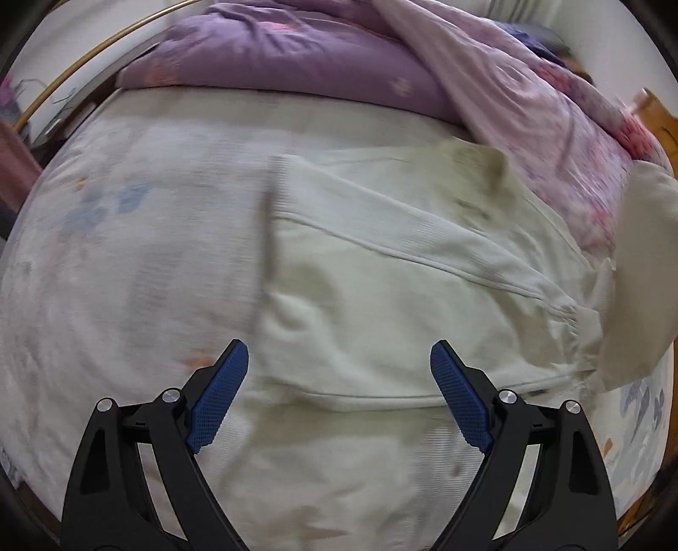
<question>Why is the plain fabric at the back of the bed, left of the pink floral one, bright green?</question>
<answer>That fabric is purple, not bright green.</answer>
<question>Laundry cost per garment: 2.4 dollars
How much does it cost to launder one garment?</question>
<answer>It costs 2.4 dollars to launder one garment.</answer>
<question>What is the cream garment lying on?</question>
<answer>The patterned sheet on the bed</answer>
<question>The bed sheet at pixel (127, 263) is how far from the cream sweatshirt at pixel (381, 305)? Answer in inches.</question>
<answer>9.1</answer>
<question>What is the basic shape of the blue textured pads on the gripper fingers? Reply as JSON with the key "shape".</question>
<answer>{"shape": "rectangular"}</answer>
